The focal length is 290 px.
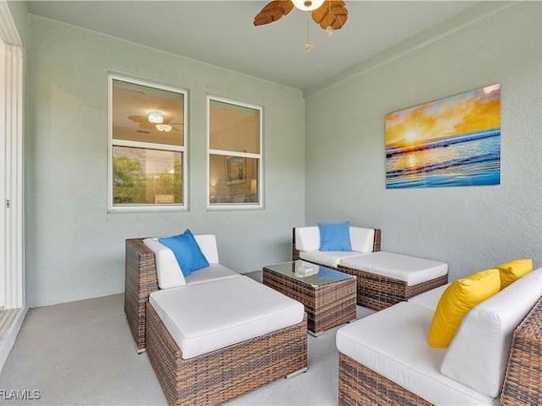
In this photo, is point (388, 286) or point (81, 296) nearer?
point (388, 286)

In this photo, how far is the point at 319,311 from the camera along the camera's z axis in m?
2.26

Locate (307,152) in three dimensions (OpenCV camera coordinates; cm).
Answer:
(63, -84, 484)

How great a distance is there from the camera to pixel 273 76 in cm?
427

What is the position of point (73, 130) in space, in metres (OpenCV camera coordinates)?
(-2.07, -0.77, 3.11)

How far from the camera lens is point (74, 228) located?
10.2 feet

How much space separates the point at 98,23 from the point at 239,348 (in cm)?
343

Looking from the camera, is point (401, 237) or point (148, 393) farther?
point (401, 237)

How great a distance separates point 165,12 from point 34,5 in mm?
1178

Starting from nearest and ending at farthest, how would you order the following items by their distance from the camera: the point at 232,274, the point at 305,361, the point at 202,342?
1. the point at 202,342
2. the point at 305,361
3. the point at 232,274

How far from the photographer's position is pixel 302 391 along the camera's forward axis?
1.62 metres

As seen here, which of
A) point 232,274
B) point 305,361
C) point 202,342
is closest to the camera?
point 202,342

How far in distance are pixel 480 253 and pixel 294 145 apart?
3.01 metres

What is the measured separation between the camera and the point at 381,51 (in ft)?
11.4

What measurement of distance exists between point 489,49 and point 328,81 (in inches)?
81.4

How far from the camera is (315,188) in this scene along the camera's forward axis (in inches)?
184

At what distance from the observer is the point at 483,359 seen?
976 mm

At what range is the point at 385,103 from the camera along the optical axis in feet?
11.7

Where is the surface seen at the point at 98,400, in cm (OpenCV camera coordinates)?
(-92, 106, 158)

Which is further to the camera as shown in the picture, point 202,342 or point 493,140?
point 493,140

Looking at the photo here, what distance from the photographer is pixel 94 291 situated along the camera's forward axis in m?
3.22

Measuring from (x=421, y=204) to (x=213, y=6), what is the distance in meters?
2.94

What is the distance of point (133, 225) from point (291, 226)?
7.77ft
